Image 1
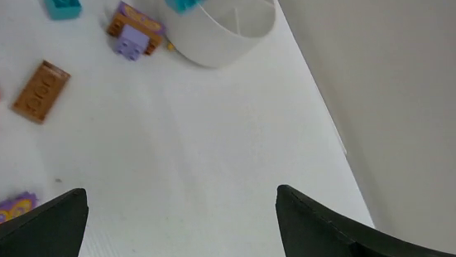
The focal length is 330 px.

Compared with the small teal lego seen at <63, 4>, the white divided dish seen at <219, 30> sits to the right in the photo.
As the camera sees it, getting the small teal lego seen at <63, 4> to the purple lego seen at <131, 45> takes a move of 7.2 centimeters to the right, 3.8 centimeters down and 2.5 centimeters forward.
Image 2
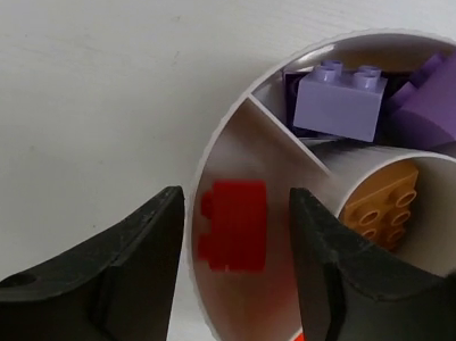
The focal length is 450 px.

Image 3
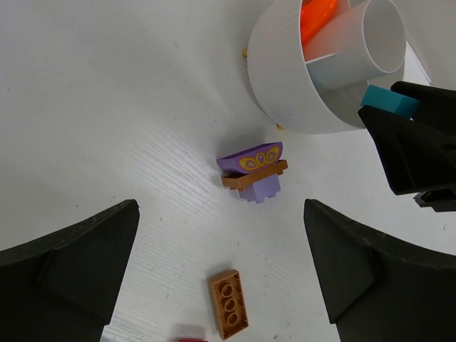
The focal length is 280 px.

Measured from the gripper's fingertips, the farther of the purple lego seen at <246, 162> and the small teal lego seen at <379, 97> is the small teal lego.
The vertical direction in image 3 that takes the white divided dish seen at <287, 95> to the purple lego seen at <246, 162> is down.
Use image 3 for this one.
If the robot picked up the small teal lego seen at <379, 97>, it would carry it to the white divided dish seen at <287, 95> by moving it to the left in the frame.
